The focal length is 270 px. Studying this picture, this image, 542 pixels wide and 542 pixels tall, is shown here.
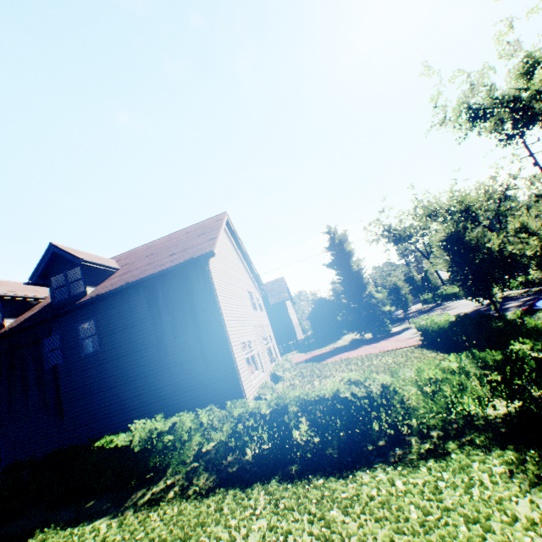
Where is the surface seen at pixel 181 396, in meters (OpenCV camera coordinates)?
(-3.82, 5.38, 11.59)

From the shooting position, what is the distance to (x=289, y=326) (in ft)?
127

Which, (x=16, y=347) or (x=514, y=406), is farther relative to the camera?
(x=16, y=347)

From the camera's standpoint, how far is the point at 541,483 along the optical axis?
4.15m

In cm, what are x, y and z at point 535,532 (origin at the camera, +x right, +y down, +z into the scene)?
(333, 329, 341)

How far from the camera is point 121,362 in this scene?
1236cm

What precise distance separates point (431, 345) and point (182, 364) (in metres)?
15.8

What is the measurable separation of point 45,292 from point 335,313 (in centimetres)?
3167

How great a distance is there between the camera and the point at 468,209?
32875 millimetres

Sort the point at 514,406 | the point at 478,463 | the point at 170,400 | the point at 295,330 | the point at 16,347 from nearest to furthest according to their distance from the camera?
1. the point at 478,463
2. the point at 514,406
3. the point at 170,400
4. the point at 16,347
5. the point at 295,330

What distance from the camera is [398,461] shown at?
5.53 meters

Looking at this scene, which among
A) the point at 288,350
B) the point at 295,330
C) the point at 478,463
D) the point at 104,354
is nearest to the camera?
the point at 478,463

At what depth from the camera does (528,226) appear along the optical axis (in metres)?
24.6

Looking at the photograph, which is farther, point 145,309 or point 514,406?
point 145,309

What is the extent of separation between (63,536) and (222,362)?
6431 mm

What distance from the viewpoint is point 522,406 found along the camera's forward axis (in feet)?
20.6

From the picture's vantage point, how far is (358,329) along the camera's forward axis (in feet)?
104

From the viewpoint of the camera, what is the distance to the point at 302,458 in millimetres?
6746

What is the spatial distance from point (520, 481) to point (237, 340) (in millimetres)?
9877

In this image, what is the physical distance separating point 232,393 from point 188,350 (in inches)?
105

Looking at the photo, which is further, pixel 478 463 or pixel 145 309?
pixel 145 309

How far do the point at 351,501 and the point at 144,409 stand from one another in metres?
10.1

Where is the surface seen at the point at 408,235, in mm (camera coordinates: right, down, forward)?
(27358, -6987, 53875)
